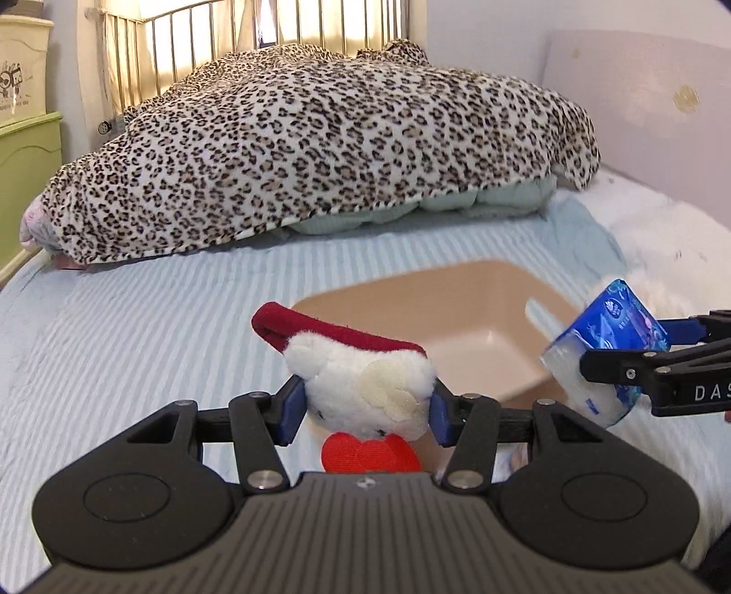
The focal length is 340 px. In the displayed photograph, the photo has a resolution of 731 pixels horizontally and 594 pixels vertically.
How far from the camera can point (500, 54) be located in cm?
106.1

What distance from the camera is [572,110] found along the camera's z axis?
24.68 inches

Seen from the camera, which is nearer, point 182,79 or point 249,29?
point 182,79

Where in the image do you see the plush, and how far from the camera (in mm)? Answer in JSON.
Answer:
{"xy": [366, 389], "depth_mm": 127}

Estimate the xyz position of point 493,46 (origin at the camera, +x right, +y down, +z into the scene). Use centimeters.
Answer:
(51.4, -102.5, 103.9)

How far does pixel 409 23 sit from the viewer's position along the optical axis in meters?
1.13

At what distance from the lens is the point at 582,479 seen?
5.2cm

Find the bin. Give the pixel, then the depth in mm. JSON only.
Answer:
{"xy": [480, 329], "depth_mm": 457}

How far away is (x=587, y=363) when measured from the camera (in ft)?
0.52

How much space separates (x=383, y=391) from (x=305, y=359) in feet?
0.11

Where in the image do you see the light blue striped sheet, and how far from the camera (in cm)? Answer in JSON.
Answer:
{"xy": [160, 320], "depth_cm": 49.3}

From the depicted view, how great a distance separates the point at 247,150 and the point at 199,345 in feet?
1.24

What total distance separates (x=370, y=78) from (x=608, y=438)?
0.77 m

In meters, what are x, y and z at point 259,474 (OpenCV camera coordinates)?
(-0.022, 0.036, 0.061)

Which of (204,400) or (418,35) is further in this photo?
(418,35)

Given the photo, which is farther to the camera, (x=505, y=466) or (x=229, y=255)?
(x=229, y=255)

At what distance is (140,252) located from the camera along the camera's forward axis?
0.64 meters

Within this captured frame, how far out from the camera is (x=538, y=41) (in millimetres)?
1014

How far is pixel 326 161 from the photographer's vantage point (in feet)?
2.01

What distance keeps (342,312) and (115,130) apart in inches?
54.96
